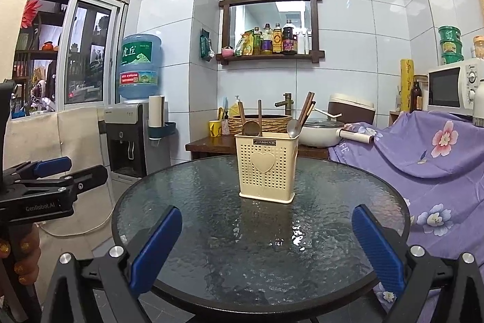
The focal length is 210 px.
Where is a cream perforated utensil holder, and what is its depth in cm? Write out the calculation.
Pixel: (266, 159)
Endpoints: (238, 164), (294, 169)
Apparent span = √((294 − 238)² + (169 − 164)²) = 56 px
True span ≈ 13.7 cm
Depth = focal length × true span ÷ apparent span = 210 × 13.7 ÷ 56 = 51.4 cm
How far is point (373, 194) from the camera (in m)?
0.521
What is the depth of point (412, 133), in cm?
91.3
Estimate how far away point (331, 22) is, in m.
1.317
